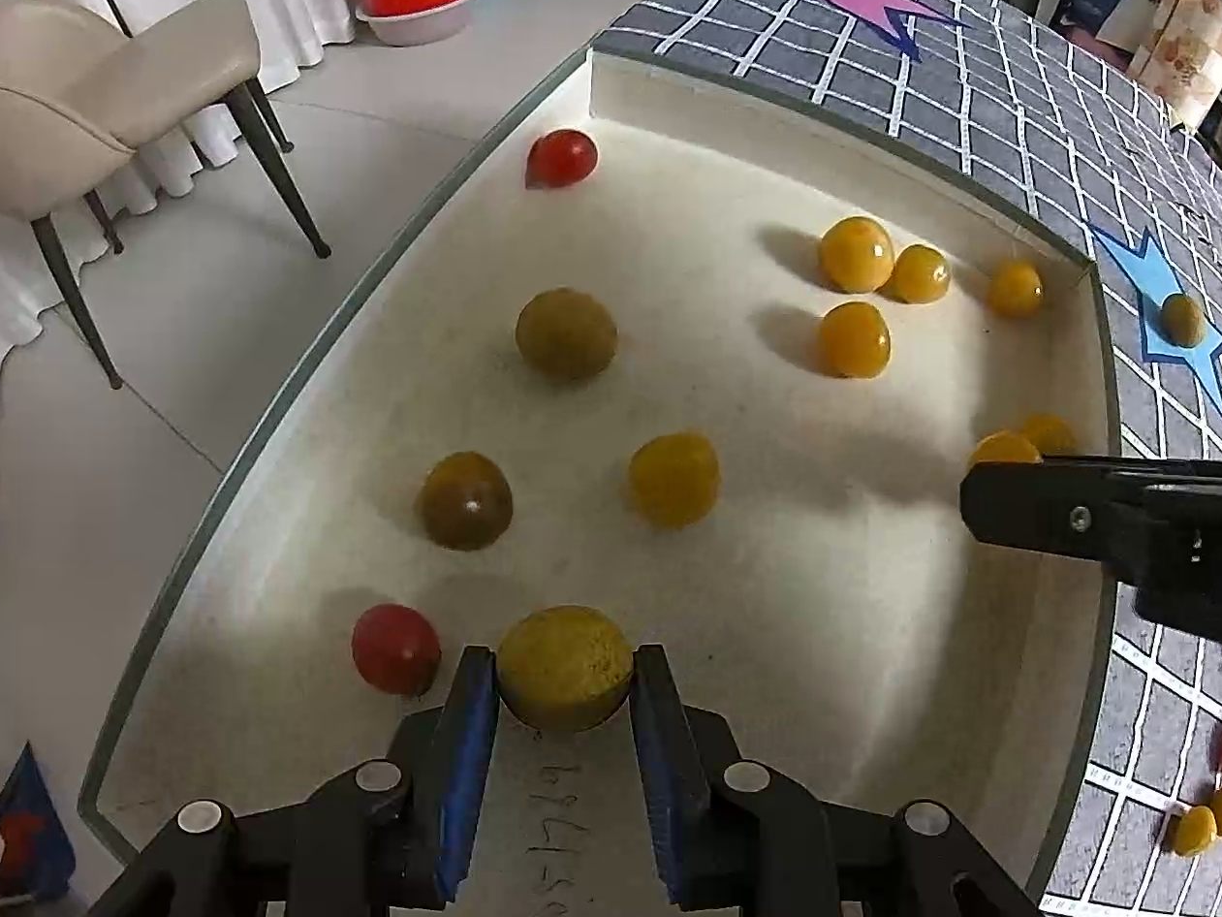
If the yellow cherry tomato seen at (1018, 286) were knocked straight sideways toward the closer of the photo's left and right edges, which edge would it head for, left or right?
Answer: right
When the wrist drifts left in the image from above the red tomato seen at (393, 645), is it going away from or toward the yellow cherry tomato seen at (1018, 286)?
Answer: away from
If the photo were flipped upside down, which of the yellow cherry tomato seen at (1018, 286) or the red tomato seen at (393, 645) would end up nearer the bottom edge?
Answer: the yellow cherry tomato
